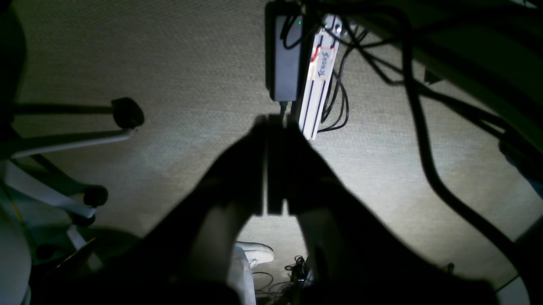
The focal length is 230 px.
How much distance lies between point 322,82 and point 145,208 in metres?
0.836

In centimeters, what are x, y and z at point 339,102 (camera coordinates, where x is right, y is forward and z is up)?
(19.0, 69.4, 15.9)

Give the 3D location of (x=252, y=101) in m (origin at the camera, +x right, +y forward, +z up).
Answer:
(-0.070, 0.677, 0.156)

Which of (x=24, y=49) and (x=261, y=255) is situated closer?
(x=24, y=49)

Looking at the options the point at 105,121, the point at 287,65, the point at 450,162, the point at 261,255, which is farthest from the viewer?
the point at 261,255

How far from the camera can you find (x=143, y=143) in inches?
29.16

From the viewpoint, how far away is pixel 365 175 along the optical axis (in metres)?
0.898

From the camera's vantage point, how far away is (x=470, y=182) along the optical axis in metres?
0.976

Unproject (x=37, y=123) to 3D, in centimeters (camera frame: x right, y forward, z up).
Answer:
(-71.1, 67.2, 9.2)

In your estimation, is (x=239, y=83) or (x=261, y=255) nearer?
(x=239, y=83)

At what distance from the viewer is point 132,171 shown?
0.807m

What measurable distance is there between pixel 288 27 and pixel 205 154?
486 mm

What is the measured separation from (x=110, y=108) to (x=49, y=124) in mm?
205

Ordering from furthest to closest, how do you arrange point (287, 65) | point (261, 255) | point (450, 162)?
point (261, 255), point (450, 162), point (287, 65)

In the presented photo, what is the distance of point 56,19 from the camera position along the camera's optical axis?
52.2cm

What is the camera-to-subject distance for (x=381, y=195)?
0.986m

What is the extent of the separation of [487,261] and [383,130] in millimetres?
1452

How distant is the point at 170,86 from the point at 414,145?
82.3 cm

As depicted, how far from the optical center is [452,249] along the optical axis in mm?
1338

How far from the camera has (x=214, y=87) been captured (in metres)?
0.643

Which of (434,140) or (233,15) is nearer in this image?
(233,15)

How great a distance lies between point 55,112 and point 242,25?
23.44 inches

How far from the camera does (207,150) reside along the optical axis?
0.775 meters
